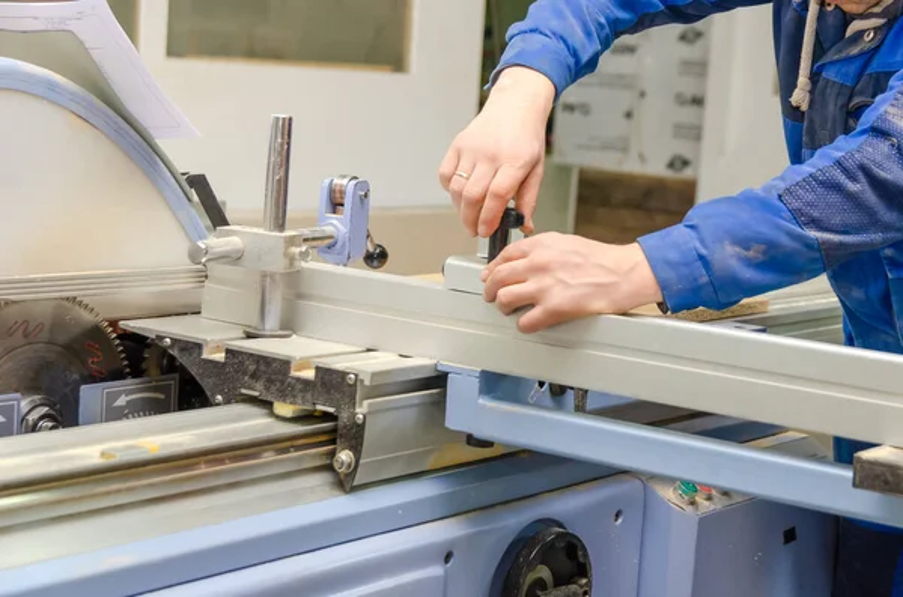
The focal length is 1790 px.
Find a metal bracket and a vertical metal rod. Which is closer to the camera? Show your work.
Metal bracket: pixel (206, 199), depth ≈ 217.4 cm
Vertical metal rod: pixel (274, 223), depth ≈ 194.2 cm
Comparison: 194.2 < 217.4
Closer: vertical metal rod
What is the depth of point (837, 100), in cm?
200.6
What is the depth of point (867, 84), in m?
1.966
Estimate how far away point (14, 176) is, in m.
1.936
